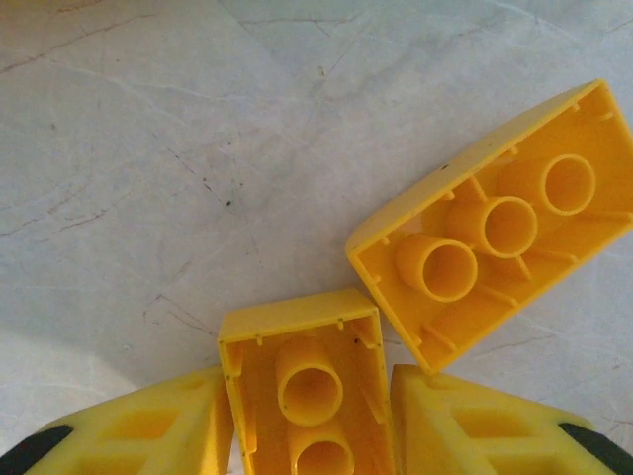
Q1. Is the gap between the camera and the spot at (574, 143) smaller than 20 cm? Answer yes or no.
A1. Yes

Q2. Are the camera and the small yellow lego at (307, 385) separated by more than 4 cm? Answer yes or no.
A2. Yes

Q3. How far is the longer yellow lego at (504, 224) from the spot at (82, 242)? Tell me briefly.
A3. roughly 9.6 cm

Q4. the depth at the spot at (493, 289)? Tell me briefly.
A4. Close to 8.6 cm.

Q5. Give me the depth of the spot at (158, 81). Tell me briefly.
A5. 8.9 cm from the camera.

